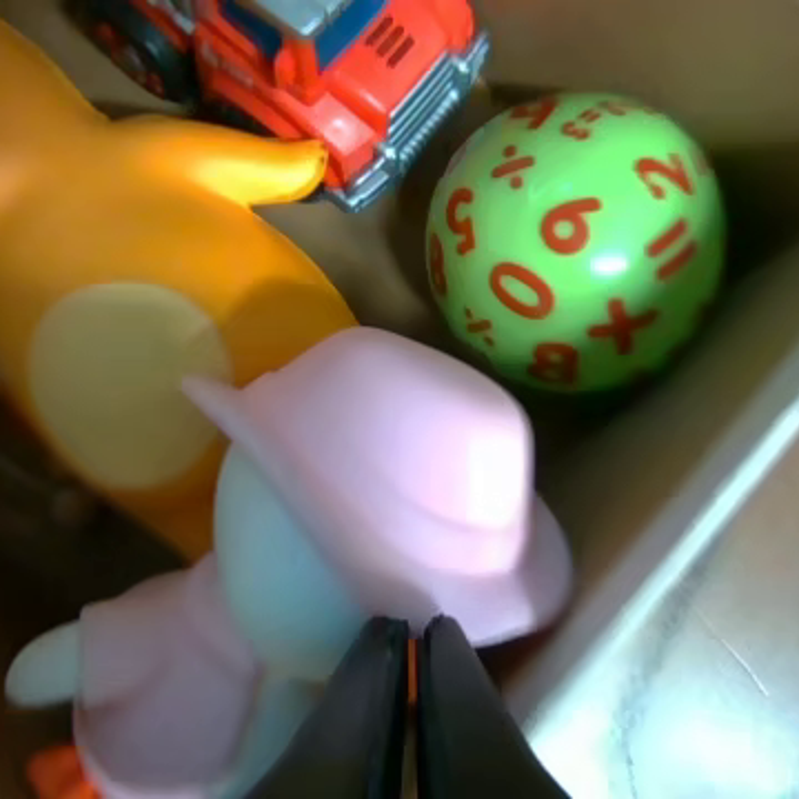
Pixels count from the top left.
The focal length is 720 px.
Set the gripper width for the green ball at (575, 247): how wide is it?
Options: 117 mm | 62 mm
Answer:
62 mm
